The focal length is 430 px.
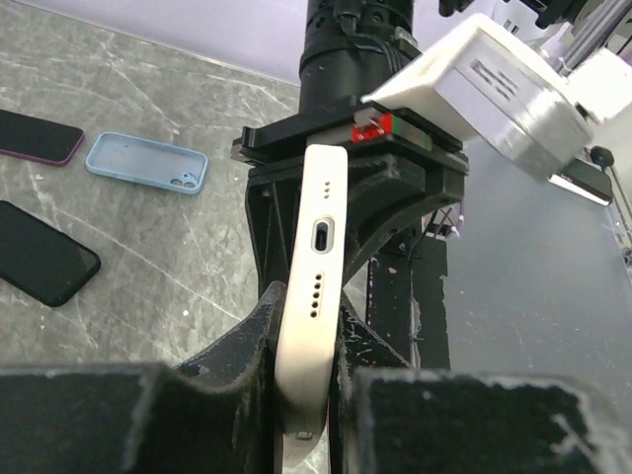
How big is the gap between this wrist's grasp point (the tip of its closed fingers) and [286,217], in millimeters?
76

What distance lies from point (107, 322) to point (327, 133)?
402 mm

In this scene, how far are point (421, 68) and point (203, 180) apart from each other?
51.2 centimetres

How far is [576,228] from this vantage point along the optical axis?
78.8 centimetres

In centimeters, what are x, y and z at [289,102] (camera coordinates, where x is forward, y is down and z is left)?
(77.3, -24.3, 4.7)

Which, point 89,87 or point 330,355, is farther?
point 89,87

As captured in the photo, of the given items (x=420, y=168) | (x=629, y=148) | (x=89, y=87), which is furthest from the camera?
(x=629, y=148)

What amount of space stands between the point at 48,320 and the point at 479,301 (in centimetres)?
55.7

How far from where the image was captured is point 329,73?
20.0 centimetres

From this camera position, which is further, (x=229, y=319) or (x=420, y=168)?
(x=229, y=319)

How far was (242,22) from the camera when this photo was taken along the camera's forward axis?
0.772m

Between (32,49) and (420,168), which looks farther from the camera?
(32,49)

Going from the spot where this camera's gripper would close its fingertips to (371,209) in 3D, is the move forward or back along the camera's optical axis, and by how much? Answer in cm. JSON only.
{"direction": "forward", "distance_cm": 4.0}

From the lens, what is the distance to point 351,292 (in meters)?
0.581

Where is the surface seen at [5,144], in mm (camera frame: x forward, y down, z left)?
(563, -120, 403)

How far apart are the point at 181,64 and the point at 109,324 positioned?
1.593ft

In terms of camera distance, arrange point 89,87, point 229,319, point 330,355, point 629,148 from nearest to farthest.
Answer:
point 330,355 < point 229,319 < point 89,87 < point 629,148

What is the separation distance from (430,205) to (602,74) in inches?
3.35

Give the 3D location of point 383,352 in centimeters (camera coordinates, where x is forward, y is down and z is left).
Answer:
(8.6, 2.3, -1.4)

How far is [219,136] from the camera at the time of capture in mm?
681

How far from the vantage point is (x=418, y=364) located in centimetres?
54.1

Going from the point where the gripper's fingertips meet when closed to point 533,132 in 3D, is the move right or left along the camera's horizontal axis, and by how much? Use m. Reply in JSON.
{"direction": "right", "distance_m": 0.067}

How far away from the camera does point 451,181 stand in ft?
0.620

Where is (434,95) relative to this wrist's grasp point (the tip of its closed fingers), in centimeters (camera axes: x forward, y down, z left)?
(0.3, -7.0, -4.4)

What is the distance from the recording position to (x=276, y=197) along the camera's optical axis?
218 millimetres

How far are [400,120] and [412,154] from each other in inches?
0.58

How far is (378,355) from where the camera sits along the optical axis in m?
0.085
